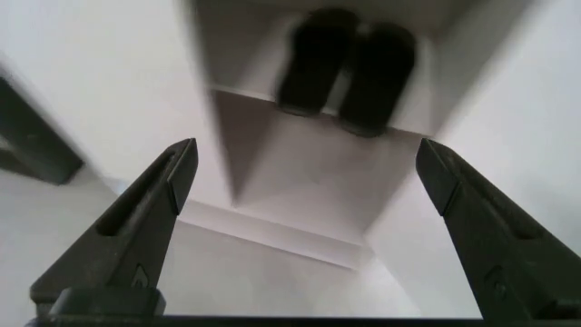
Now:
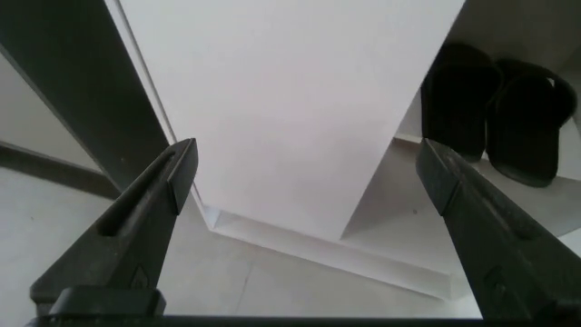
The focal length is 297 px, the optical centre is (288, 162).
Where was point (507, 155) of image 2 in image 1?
[346, 110]
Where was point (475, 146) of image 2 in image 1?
[317, 102]
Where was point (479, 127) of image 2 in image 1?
[329, 85]
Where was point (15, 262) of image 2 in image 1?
out of view
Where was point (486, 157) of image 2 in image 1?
[333, 114]
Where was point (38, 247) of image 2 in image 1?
out of view
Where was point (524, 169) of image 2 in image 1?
[359, 122]
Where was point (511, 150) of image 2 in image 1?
[351, 105]
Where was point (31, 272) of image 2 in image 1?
out of view
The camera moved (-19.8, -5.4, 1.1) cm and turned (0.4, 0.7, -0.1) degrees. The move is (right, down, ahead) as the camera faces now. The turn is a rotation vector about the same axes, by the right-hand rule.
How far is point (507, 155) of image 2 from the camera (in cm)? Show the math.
Same point in image 1: (346, 110)
Lens distortion: small
Corrected for the turn = (346, 110) rotated by (-0.4, -0.7, 0.1) degrees = (342, 112)
Shift in x = 342 - 507 = -165 px
Pixels from centre = 342 - 288 = 54 px
Depth = (focal length * move right - pixels from centre * move ahead) / shift = (297 * (-19.8) - 54 * 1.1) / (-165) = (-5880.6 - 59.4) / (-165) = -5940 / (-165) = 36.0 cm
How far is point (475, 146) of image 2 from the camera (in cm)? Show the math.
Same point in image 1: (317, 102)
Lens distortion: small
Corrected for the turn = (317, 102) rotated by (-0.4, -0.7, 0.1) degrees = (313, 104)
Shift in x = 313 - 475 = -162 px
Pixels from centre = 313 - 288 = 25 px
Depth = (focal length * move right - pixels from centre * move ahead) / shift = (297 * (-19.8) - 25 * 1.1) / (-162) = (-5880.6 - 27.5) / (-162) = -5908.1 / (-162) = 36.5 cm
